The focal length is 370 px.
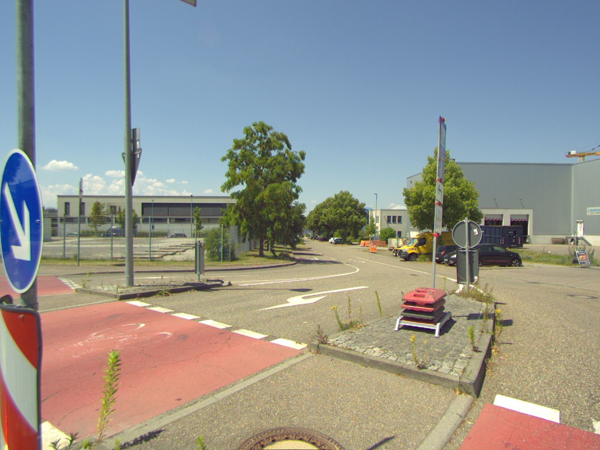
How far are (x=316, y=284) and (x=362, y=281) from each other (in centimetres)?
210

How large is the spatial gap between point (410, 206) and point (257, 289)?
25016 millimetres

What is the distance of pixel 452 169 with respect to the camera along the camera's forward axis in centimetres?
3066

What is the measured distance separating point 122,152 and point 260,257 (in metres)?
14.8

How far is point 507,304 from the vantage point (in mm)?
7875

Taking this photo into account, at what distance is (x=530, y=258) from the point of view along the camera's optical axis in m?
27.5

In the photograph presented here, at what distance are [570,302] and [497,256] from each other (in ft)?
55.3

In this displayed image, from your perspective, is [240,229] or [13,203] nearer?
[13,203]

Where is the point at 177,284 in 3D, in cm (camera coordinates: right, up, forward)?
(-265, -125, 796)

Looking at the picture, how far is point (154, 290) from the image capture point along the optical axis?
753 centimetres

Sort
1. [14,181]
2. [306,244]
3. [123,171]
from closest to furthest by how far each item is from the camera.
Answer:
[14,181] < [123,171] < [306,244]

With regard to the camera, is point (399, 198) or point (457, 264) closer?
point (457, 264)

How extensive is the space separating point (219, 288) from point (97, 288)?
2.46 meters

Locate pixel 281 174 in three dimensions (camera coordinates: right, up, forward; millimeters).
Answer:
(-1327, 3404, 25943)

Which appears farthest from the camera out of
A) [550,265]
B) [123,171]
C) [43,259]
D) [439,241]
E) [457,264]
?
[439,241]

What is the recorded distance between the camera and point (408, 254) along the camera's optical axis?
110 ft

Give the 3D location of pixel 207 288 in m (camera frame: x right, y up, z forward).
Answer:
(-2.08, -1.36, 8.24)

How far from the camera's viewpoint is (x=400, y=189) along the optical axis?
105 feet

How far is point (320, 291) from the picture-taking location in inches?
332

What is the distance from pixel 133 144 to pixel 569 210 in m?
63.3

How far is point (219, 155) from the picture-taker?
26.4 metres

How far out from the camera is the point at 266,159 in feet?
80.8

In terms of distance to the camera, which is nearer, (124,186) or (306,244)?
(124,186)
